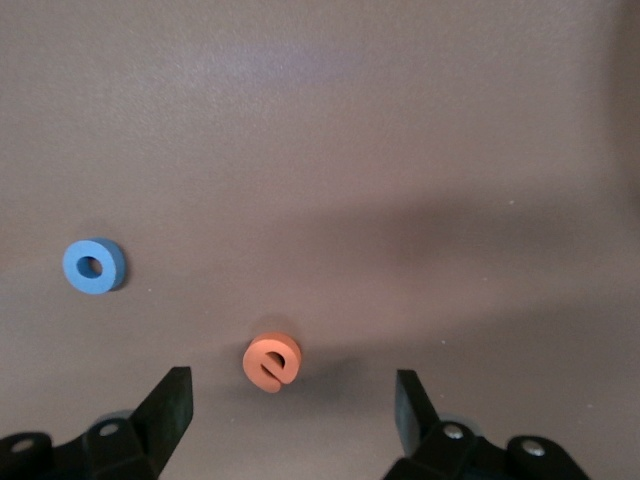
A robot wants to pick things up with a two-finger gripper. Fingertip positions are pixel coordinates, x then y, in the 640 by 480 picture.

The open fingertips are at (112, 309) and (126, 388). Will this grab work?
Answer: No

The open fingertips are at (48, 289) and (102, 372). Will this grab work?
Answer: No

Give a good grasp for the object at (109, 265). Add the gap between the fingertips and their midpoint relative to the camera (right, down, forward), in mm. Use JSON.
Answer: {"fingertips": [[72, 216], [122, 309]], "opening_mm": 48, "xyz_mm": [-103, 10, 177]}

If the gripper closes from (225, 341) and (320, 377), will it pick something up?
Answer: Yes

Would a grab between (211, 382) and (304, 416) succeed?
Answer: No

